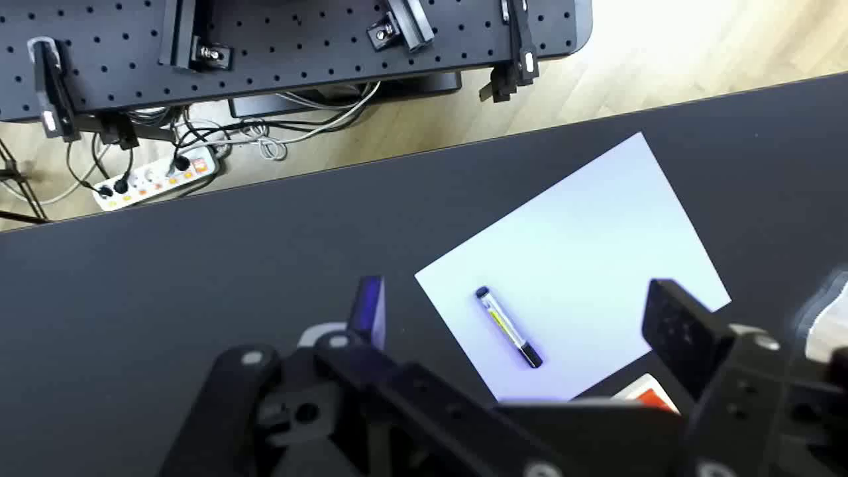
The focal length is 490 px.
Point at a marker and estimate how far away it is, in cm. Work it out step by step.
Pixel: (490, 303)
Edges: (479, 288), (538, 366)
Size in pixels = sqrt((538 - 479)^2 + (366 - 288)^2) = 98 px
Actual size: about 13.0 cm
Distance from the camera = focal length * actual size / size in pixels = 490 * 13.0 / 98 = 65.0 cm
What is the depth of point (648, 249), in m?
0.62
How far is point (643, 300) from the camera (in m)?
0.63
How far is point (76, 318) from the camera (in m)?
0.58
